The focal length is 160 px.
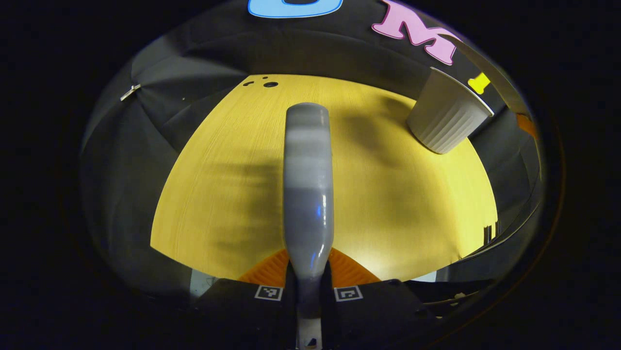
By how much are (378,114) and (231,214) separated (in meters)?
0.467

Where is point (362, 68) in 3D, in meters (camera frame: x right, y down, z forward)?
(0.191, -0.454, 0.410)

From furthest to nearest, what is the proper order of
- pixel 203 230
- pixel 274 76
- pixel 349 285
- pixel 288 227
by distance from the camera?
pixel 274 76 → pixel 203 230 → pixel 288 227 → pixel 349 285

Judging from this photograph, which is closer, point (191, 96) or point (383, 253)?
point (383, 253)

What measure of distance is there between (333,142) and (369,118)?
0.163m

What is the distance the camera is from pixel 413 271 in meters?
0.191

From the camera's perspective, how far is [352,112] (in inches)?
15.07

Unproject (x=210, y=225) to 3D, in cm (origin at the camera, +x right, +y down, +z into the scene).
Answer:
(-17.3, 9.4, 21.8)

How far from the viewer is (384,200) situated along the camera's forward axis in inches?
10.38

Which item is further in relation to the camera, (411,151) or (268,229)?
(411,151)

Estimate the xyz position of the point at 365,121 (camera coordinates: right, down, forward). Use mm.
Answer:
(147, -167, 368)

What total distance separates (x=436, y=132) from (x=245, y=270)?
0.540 meters

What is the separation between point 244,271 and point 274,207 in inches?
5.24

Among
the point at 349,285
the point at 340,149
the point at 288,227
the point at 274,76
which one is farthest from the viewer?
the point at 274,76

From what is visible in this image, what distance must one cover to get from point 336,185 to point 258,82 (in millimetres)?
510

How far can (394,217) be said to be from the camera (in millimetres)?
248

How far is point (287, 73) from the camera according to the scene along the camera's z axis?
19.01 inches

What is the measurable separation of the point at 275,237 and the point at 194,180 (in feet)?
0.690

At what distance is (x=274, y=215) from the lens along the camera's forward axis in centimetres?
23.9

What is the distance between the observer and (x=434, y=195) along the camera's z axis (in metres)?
0.276

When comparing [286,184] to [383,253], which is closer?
[286,184]

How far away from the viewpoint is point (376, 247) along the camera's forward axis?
0.220 m

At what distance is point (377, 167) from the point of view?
0.298 m
